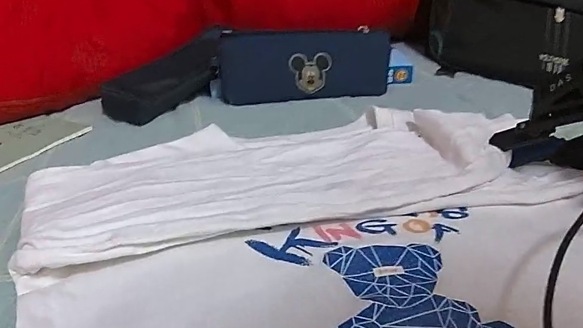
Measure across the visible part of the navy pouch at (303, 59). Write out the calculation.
Actual size ≈ 7.7 cm
Opposite edges: (303, 31), (304, 99)
Size in the image = √((304 - 303)² + (99 - 31)²) = 68 px
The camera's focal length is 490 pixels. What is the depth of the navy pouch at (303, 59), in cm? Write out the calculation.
Distance from the camera = focal length × actual size / size in the image = 490 × 7.7 / 68 = 55.5 cm
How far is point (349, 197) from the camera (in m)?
0.326
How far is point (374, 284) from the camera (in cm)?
25.7
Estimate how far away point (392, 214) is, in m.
0.312
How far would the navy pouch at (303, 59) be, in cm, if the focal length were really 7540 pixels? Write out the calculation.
Distance from the camera = focal length × actual size / size in the image = 7540 × 7.7 / 68 = 853.8 cm
